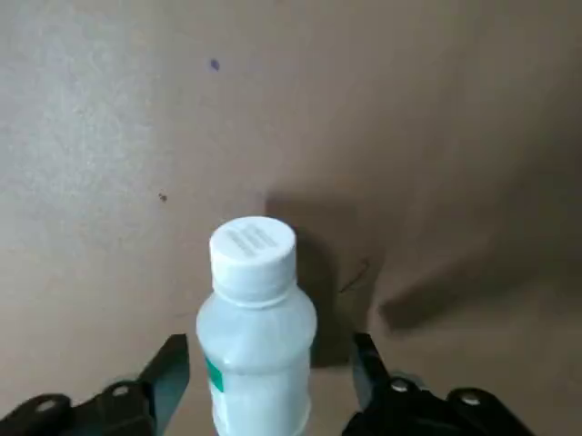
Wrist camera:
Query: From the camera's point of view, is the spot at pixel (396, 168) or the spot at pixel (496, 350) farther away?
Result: the spot at pixel (496, 350)
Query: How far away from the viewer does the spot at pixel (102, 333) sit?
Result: 18.8 cm
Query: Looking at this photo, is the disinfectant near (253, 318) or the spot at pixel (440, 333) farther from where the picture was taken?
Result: the spot at pixel (440, 333)
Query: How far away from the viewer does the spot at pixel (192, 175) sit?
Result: 13.3 cm
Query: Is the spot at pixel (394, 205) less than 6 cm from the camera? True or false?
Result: false
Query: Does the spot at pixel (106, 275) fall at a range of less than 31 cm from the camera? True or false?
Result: true
